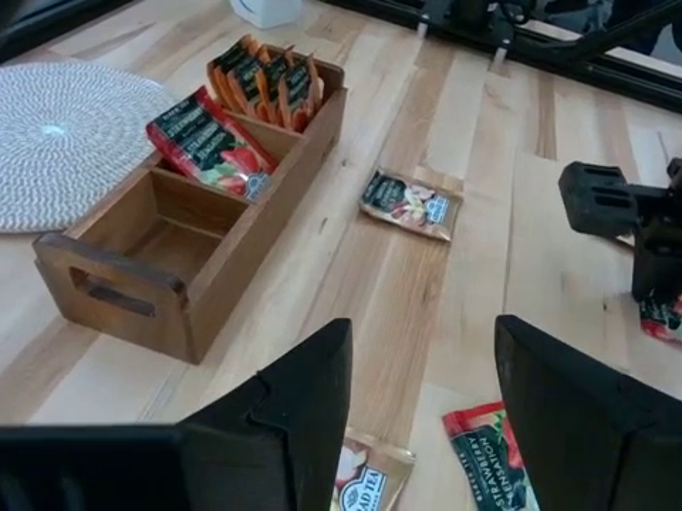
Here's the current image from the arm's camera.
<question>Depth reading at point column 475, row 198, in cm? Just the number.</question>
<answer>39.1</answer>
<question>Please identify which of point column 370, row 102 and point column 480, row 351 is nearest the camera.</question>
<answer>point column 480, row 351</answer>
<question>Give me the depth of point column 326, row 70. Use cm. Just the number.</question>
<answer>36.8</answer>
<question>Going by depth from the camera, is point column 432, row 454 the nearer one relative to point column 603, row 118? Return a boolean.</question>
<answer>true</answer>
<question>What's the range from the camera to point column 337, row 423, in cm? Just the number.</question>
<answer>8.8</answer>
